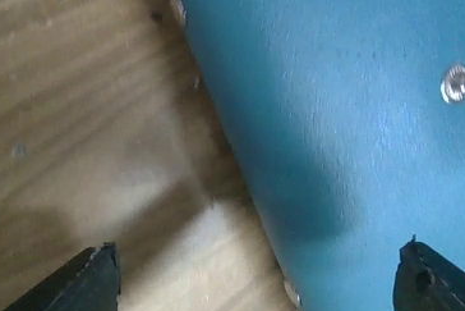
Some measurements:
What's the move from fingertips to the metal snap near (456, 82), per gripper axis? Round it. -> 5cm to the right, 3cm up, 3cm forward
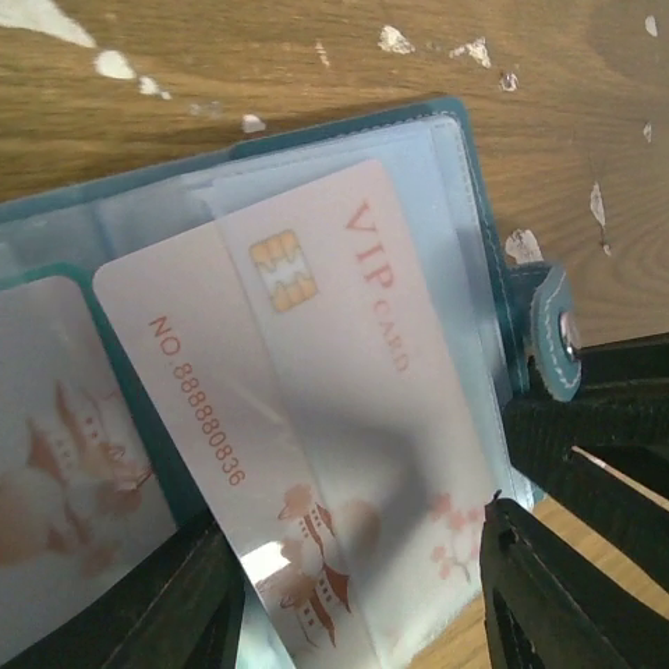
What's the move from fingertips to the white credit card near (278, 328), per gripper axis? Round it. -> 1cm to the left, 4cm up, 1cm forward
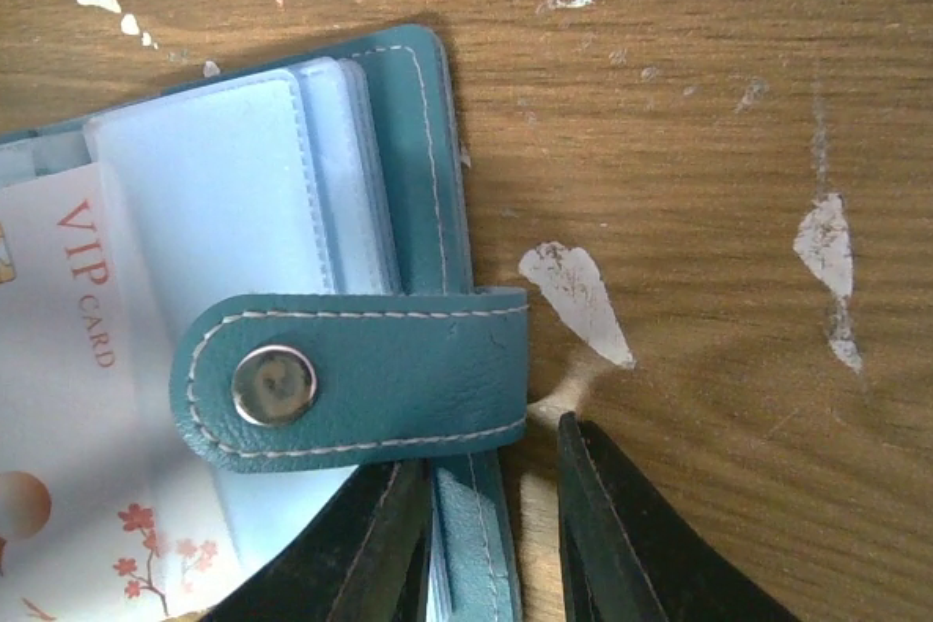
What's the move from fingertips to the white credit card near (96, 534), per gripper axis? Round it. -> 7cm to the left, 3cm down, 1cm forward
